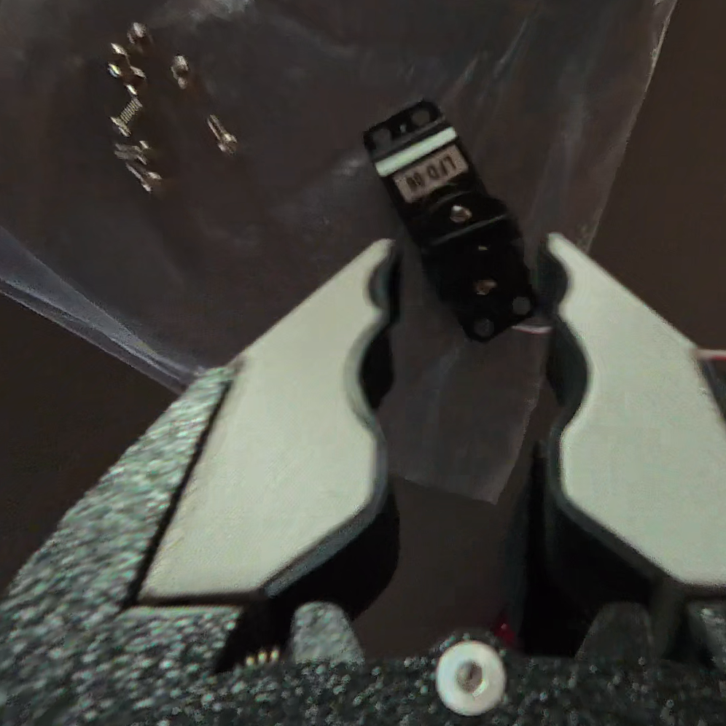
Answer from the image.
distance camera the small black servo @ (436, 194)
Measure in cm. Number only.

12.0

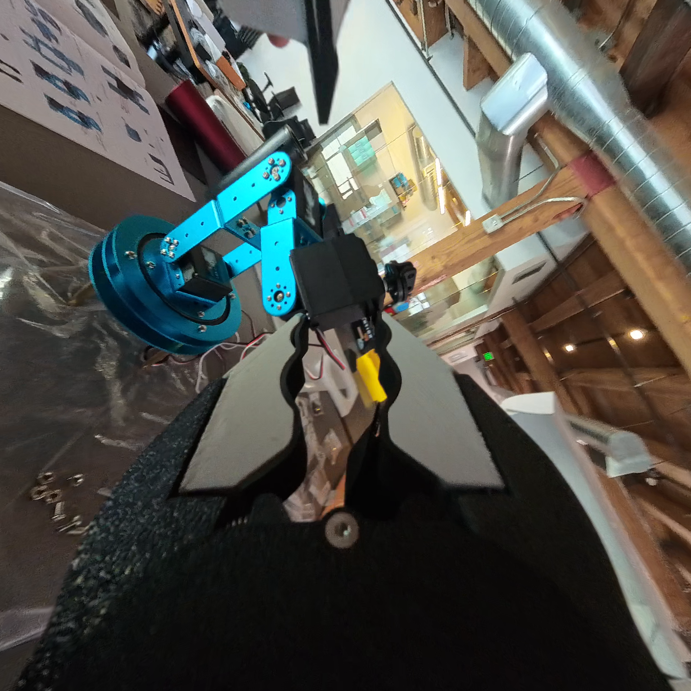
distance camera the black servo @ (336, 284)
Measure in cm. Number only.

13.9

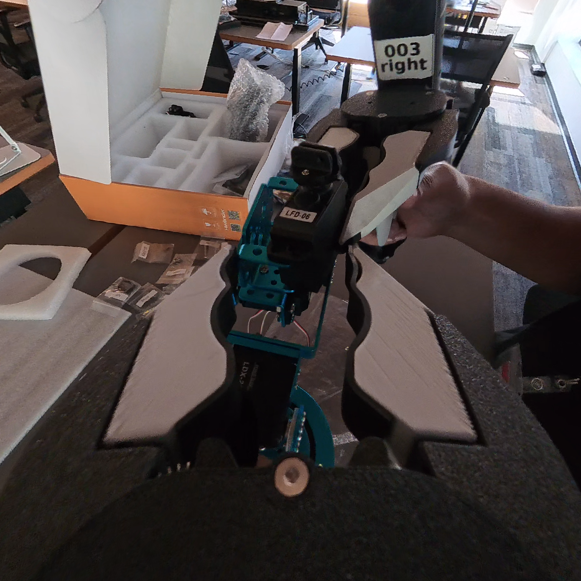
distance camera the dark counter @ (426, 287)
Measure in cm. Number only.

44.9

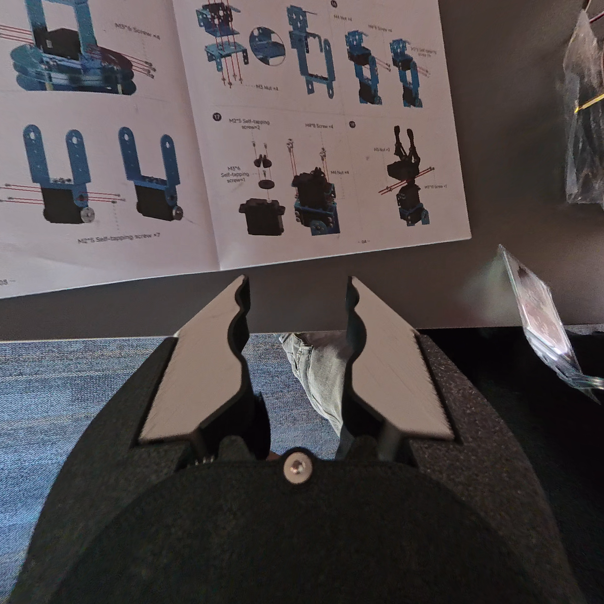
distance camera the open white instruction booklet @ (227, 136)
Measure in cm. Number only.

16.2

